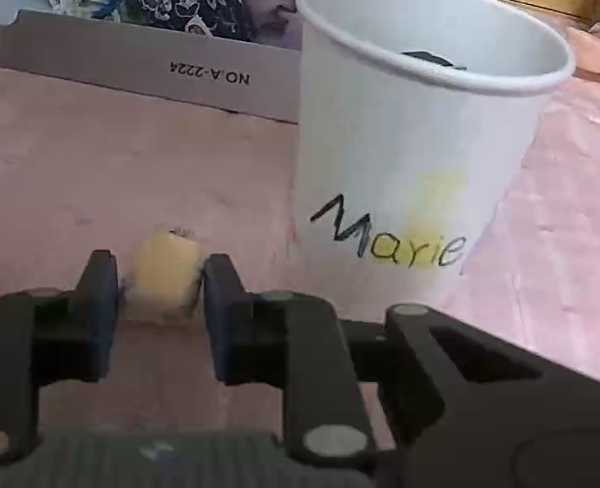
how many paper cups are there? there is one paper cup.
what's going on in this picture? a dark gripper is around a small pale yellow block on a pinkish surface, next to a white cup with handwriting on it and a grey box behind.
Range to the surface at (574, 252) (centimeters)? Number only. 23.7
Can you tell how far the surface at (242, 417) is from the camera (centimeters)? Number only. 15.6
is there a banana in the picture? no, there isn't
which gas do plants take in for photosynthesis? carbon dioxide
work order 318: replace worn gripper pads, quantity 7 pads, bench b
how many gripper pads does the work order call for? 7 pads
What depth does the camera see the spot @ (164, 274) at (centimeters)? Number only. 13.4
